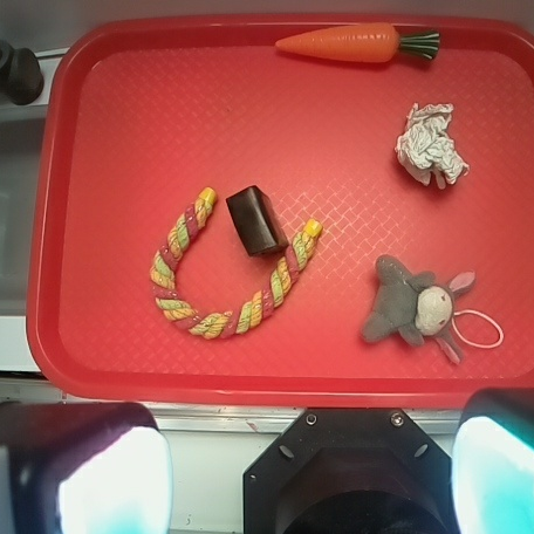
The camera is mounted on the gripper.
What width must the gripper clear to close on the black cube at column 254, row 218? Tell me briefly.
About 2.6 cm, judging by the image.
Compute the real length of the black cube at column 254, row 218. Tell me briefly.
4.5 cm end to end.
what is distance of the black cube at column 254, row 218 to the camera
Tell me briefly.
Around 24.6 cm.
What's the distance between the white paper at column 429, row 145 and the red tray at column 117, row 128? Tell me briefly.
Estimated: 23.8 cm.
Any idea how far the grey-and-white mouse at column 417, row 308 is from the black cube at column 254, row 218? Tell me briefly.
My estimate is 12.1 cm.
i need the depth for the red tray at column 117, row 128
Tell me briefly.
Roughly 29.9 cm from the viewpoint.
